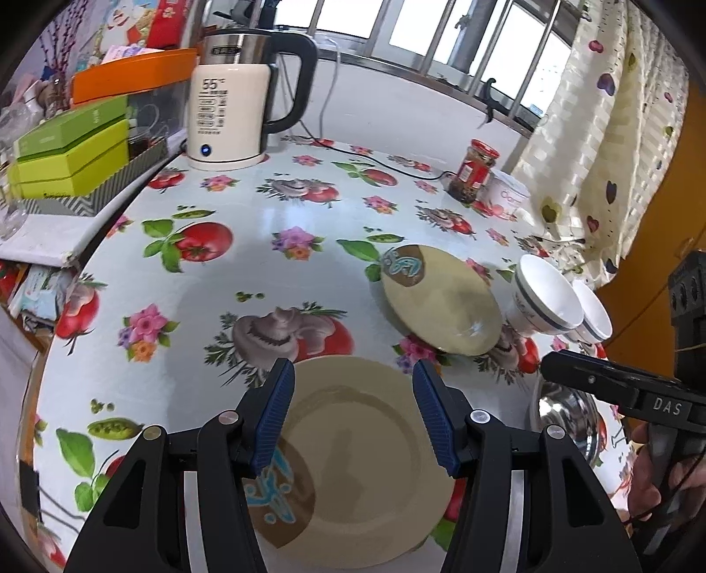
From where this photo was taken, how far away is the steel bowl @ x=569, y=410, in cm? 21.8 cm
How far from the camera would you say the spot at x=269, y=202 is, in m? 0.331 m
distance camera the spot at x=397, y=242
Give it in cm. 34.4 cm
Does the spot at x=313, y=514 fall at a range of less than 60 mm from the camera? No
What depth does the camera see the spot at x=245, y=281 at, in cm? 24.0 cm
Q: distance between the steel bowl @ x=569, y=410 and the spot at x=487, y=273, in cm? 22.5 cm
